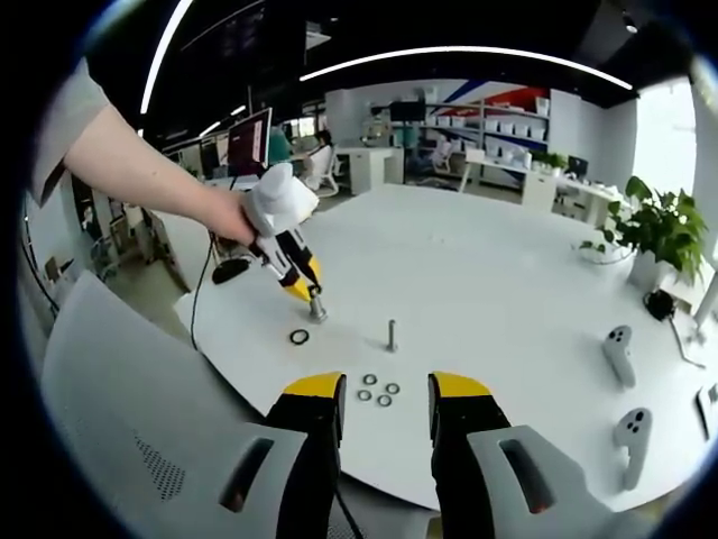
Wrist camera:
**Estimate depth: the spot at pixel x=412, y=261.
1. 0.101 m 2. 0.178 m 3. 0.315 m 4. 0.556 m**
4

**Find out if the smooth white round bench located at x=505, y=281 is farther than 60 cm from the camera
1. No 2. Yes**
1

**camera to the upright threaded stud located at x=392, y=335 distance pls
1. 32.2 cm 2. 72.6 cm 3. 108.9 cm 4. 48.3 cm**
1

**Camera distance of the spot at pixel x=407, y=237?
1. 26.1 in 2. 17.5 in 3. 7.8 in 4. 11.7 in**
1

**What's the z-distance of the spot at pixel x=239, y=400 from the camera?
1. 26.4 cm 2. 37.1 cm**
1

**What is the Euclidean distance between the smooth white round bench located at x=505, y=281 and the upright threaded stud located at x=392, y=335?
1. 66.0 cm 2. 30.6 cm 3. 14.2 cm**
2

